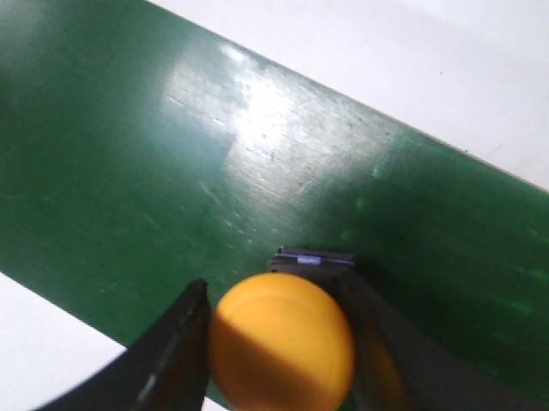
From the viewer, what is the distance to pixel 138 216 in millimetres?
197

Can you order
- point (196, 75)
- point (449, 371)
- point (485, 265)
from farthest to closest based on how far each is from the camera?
point (196, 75) → point (485, 265) → point (449, 371)

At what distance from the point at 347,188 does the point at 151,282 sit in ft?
0.326

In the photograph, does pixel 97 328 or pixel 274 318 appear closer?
pixel 274 318

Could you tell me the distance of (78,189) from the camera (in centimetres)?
20.3

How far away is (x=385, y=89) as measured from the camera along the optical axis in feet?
0.809

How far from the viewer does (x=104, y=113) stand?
7.87 inches

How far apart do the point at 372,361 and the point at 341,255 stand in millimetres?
68

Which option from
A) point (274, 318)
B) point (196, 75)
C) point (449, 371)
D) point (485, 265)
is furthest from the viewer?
point (196, 75)

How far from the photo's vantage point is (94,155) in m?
0.201

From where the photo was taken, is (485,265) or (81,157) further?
(81,157)

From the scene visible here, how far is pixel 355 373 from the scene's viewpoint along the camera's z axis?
7.1 centimetres

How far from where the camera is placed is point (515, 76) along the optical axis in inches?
9.25

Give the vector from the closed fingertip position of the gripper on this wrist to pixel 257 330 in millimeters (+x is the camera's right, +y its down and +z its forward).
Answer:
(-6, -2, -22)

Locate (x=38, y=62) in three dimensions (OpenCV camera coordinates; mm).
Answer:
(-113, -64, 205)

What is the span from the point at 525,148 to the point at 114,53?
0.220 meters

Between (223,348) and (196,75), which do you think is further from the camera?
(196,75)

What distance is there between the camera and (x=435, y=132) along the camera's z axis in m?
0.242

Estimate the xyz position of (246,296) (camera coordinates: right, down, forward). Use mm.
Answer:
(-6, 24, 101)

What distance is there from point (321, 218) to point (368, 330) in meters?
0.094

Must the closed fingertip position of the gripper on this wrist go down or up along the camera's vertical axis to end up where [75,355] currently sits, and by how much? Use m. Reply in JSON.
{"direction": "down", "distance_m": 0.073}

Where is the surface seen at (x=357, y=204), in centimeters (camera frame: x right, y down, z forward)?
(3.6, 0.4, 17.9)

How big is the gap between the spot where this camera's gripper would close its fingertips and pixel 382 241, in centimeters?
7.6

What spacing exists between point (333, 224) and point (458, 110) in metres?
0.116

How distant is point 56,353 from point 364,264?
223mm

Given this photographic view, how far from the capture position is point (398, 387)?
70 mm

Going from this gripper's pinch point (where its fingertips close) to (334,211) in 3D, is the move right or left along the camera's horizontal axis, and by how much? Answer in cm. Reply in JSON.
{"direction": "right", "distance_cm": 2.4}
